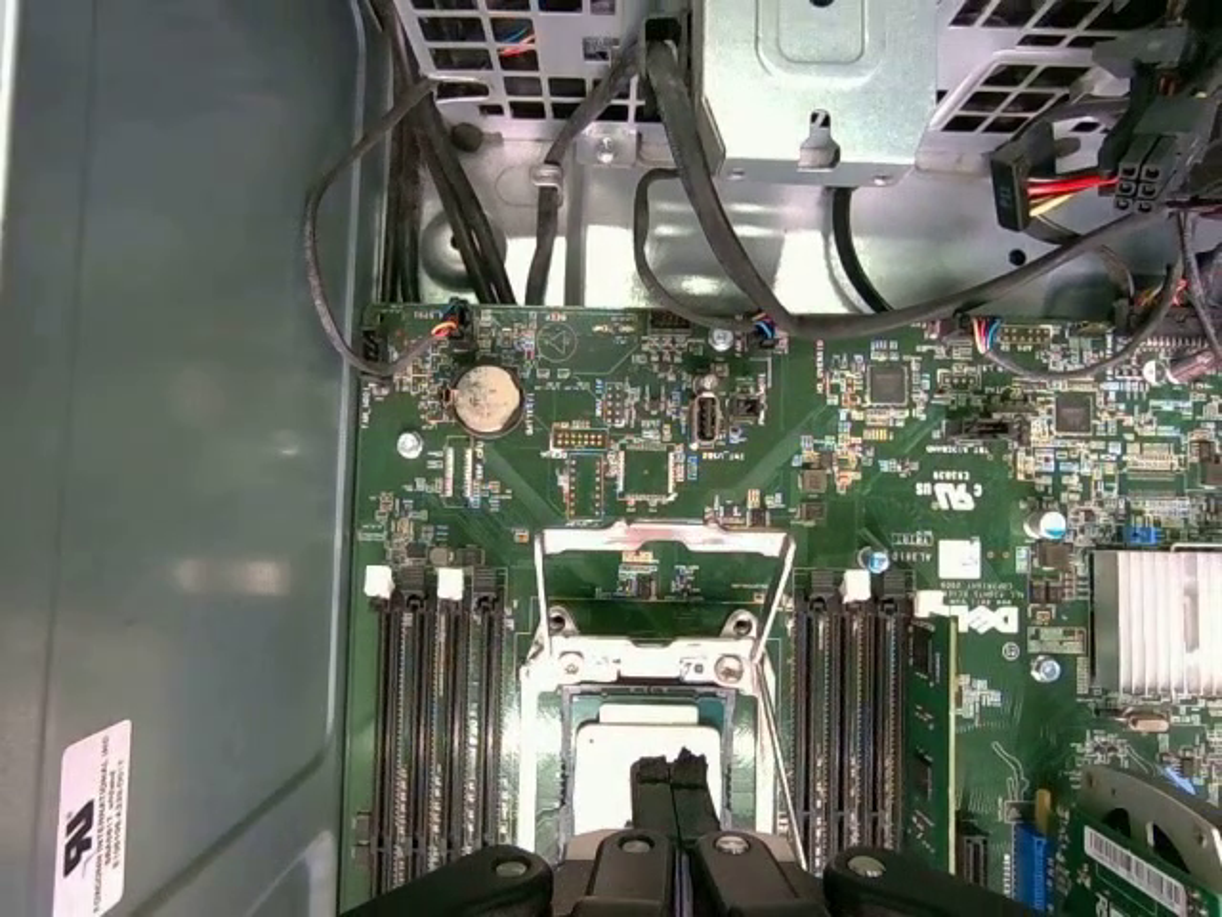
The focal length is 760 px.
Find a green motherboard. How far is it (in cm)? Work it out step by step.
Location: (944, 495)
Edge pixels: (352, 605), (1095, 617)
Size in the image = √((1095 − 352)² + (617 − 605)²) = 743 px
Real size ≈ 22.6 cm
Depth = focal length × real size ÷ size in the image = 760 × 22.6 ÷ 743 = 23.1 cm
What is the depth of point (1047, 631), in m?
0.229
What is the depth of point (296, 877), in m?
0.208
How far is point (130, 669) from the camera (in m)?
0.127
